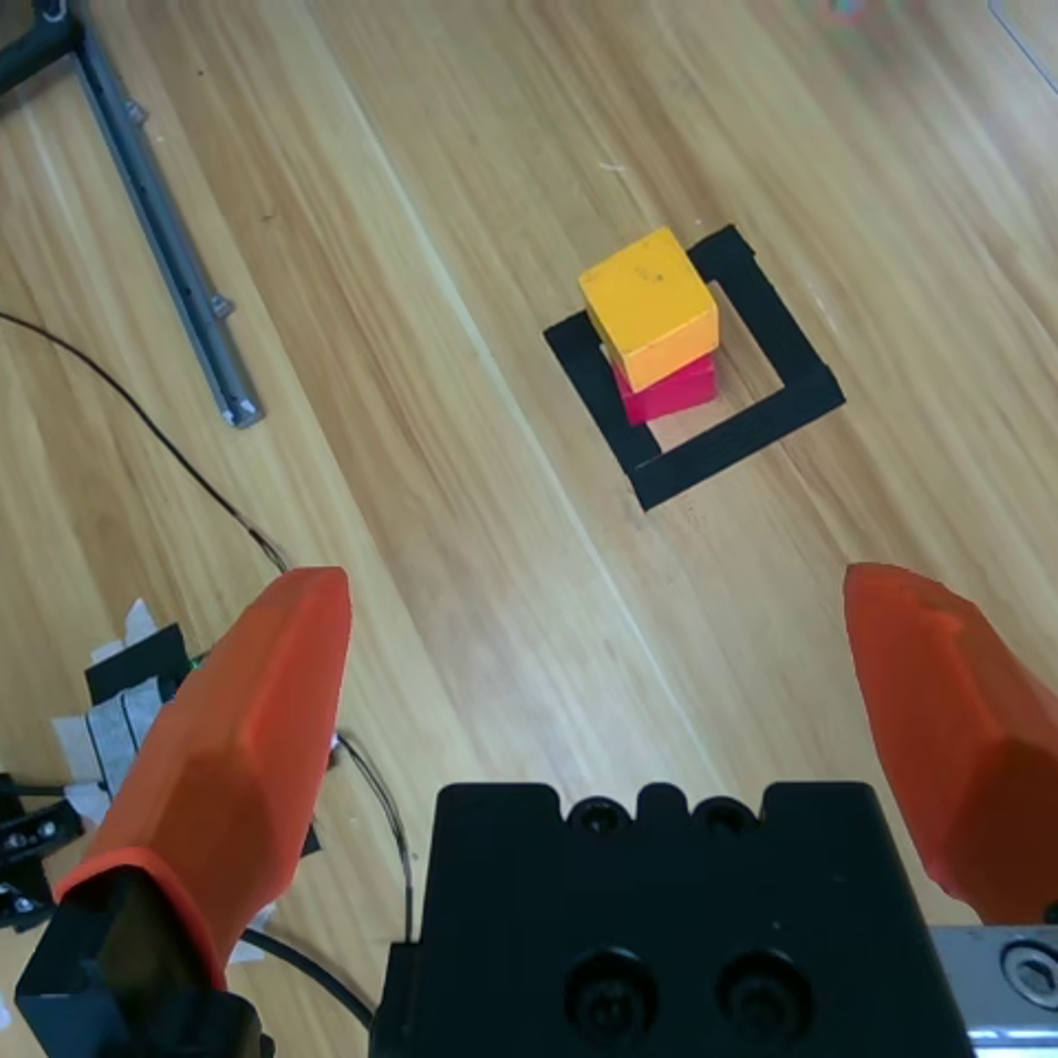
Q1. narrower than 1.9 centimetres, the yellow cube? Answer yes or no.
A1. No.

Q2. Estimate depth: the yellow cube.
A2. 32.4 centimetres.

